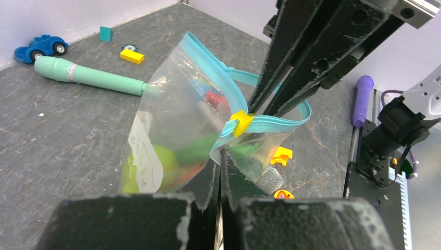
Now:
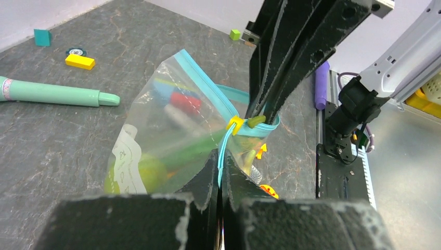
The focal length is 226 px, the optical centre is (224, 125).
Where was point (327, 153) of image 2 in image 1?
[359, 172]
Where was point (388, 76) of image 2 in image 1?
[437, 98]
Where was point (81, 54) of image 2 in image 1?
[134, 50]
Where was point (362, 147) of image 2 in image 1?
[403, 173]
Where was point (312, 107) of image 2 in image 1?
[349, 123]
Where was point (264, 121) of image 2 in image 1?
moved
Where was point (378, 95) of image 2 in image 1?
[426, 118]
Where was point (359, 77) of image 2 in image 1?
[401, 98]
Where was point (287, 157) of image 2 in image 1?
[314, 168]
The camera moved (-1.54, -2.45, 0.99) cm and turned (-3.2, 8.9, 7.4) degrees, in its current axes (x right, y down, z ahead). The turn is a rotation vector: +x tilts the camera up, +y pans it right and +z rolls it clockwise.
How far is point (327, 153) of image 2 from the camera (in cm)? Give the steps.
Match in image 1: (359, 172)
Lens distortion: small
With the camera's turn undone = (359, 172) rotated by (3.2, -8.9, -7.4) degrees = (318, 142)
Shift in y = 142 − 153 = -11 px
Pixels from centre = 142 − 125 = 17 px
Depth = (focal length × move down − pixels from centre × move ahead) / shift = (226 × (-2.45) − 17 × 0.99) / (-11) = (-553.7 − 16.83) / (-11) = -570.53 / (-11) = 51.9 cm
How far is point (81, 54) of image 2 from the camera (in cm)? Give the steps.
Match in image 1: (134, 50)
Lens distortion: small
With the camera's turn undone = (134, 50) rotated by (3.2, -8.9, -7.4) degrees = (77, 45)
Shift in y = 45 − 54 = -9 px, too small to triangulate
Depth by eye ≈ 50.9 cm
